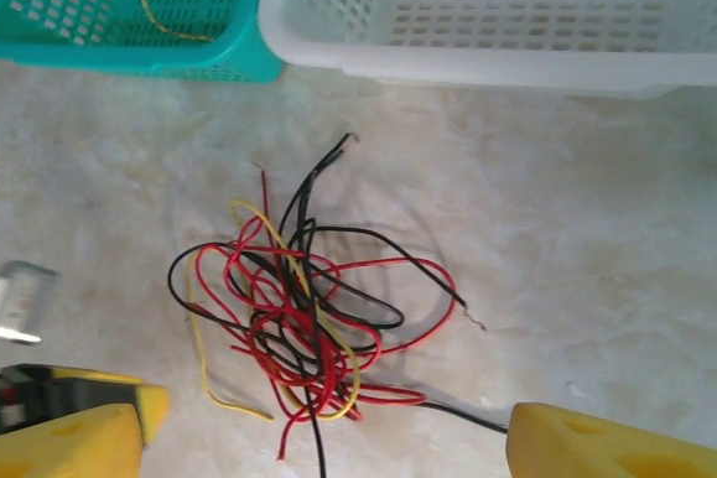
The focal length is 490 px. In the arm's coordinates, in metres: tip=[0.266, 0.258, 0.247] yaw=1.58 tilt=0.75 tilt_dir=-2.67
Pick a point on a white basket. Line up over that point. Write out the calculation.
White basket: at (583, 17)
Where the gripper would land: (465, 371)
Error right in the picture ≈ 0.090 m
Error up in the picture ≈ 0.221 m
Picture right, in the arm's axes = (cos(yaw), sin(yaw)) = (cos(1.58), sin(1.58)) = (-0.009, 1.000)
Picture up, in the arm's axes = (-sin(yaw), cos(yaw)) = (-1.000, -0.009)
Move = error right × picture right + error up × picture up = 0.090 × (-0.009, 1.000) + 0.221 × (-1.000, -0.009) = (-0.222, 0.088) m
Target = tip + move = (0.266, 0.258) + (-0.222, 0.088) = (0.044, 0.346) m
Length of the move = √((-0.222)² + 0.088²) = 0.239 m
Lined up to begin with (within 0.02 m)? 0.239 ≥ 0.02, so no
